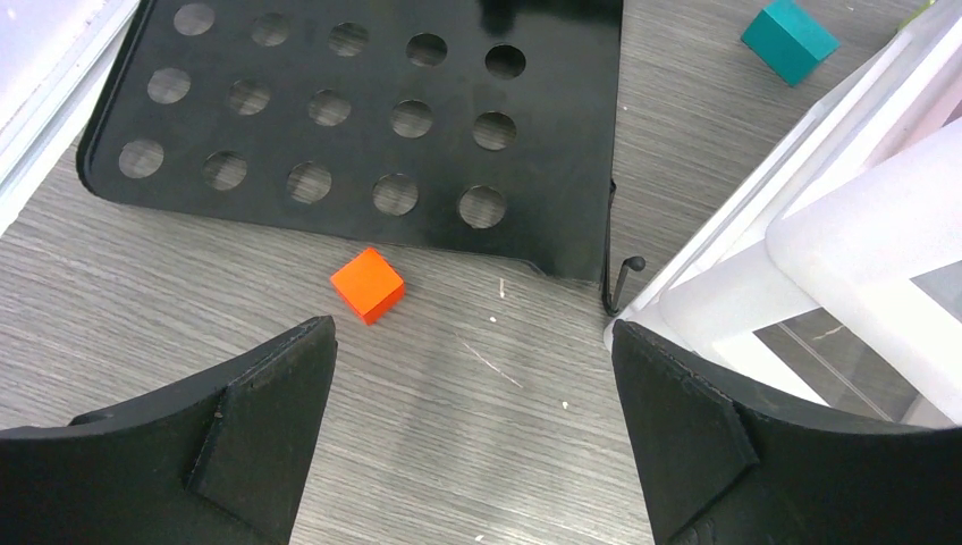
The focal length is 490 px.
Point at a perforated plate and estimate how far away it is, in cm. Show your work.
Position in the image: (288, 108)
Opposite edges: (101, 97), (613, 141)
Apparent span = sqrt((613 - 101)**2 + (141 - 97)**2) = 514 px
Real span ~ 28.4 cm
Distance = focal length * real span / apparent span = 490 * 28.4 / 514 = 27.1 cm
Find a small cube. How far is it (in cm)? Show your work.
Position in the image: (369, 284)
Opposite edges: (347, 304), (389, 267)
Apparent span = sqrt((389 - 347)**2 + (304 - 267)**2) = 56 px
Real span ~ 2.6 cm
Distance = focal length * real span / apparent span = 490 * 2.6 / 56 = 22.8 cm
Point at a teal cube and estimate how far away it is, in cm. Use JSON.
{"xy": [786, 36], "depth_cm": 30.8}
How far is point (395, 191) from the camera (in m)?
0.266
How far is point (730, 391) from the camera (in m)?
0.088
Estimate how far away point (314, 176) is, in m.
0.264
